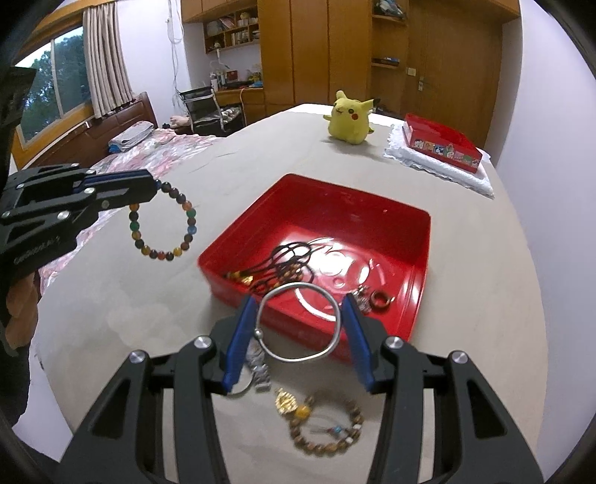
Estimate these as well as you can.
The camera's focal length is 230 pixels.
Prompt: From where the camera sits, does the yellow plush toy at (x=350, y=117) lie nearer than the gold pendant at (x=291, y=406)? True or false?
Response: False

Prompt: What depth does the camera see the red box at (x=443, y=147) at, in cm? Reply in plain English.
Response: Looks like 52.5 cm.

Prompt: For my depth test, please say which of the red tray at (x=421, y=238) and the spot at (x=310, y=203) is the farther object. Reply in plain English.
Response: Looks like the spot at (x=310, y=203).

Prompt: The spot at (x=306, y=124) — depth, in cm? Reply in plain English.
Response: 78.2 cm, roughly.

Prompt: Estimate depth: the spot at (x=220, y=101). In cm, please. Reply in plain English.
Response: Around 226.3 cm.

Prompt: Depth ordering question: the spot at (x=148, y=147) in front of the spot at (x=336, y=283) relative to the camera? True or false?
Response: False

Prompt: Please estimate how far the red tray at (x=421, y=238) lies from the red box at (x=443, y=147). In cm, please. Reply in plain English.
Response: It comes to 41.4 cm.

